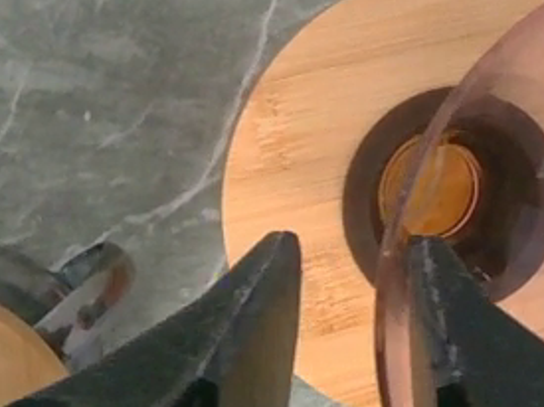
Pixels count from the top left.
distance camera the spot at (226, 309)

106 millimeters

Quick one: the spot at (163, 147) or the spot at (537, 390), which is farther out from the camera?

The spot at (163, 147)

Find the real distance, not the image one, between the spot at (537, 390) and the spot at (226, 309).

41 millimeters

